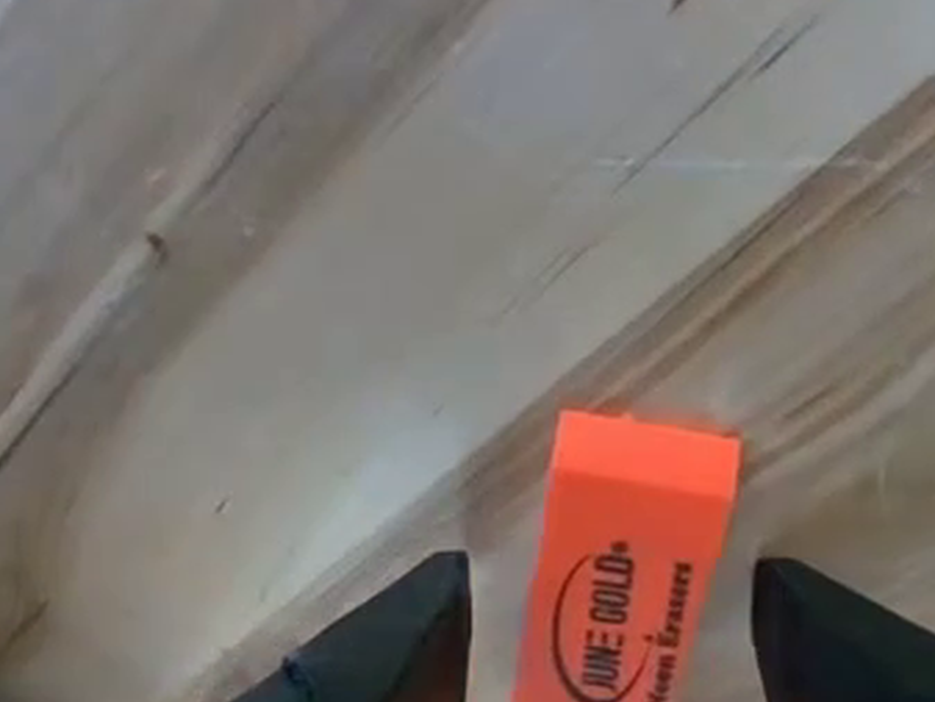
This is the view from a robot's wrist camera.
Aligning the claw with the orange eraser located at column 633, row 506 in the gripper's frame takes 1 millimeter left and 14 millimeters up.
